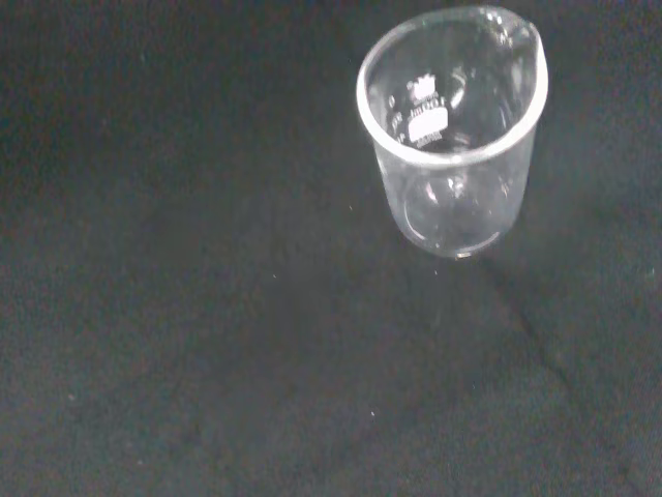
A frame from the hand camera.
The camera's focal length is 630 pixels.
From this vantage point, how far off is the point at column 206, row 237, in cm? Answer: about 26.4 centimetres
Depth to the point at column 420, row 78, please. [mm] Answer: about 210 millimetres
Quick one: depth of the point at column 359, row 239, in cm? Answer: about 25.1 centimetres
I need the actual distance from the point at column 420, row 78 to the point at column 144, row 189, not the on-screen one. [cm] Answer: about 13.6 centimetres
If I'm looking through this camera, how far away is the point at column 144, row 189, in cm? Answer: about 28.0 centimetres
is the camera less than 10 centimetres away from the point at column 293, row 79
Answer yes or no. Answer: no
